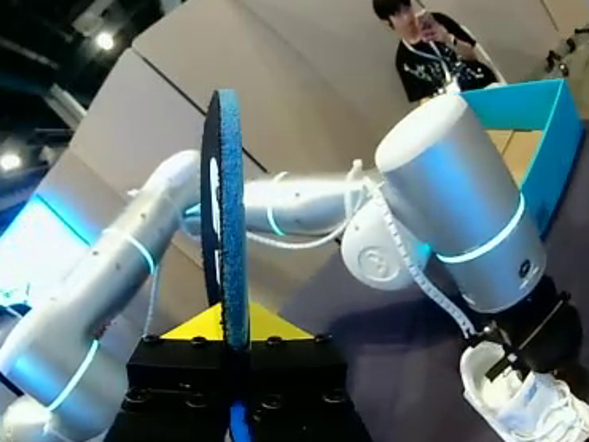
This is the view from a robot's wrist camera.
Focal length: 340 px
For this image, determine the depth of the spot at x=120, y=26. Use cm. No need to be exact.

456

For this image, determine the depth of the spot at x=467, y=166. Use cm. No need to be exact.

22

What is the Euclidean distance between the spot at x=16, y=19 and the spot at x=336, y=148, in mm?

5151

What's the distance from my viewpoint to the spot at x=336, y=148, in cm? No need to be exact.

186

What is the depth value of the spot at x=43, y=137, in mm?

4940

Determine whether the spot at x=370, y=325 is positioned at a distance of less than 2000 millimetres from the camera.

Yes.

